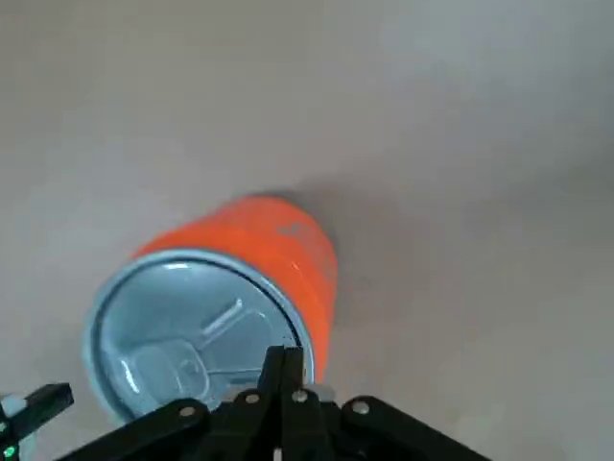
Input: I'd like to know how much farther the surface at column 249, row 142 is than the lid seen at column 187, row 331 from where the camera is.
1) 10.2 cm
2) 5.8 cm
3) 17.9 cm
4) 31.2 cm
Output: 3
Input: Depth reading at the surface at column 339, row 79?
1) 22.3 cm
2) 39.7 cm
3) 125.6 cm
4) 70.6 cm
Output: 2
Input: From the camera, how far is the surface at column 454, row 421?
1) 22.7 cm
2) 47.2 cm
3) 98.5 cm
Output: 2
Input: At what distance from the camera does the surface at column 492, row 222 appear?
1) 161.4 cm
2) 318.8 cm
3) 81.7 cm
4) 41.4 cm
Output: 4
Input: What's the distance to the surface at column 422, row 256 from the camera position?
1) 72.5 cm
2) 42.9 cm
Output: 2
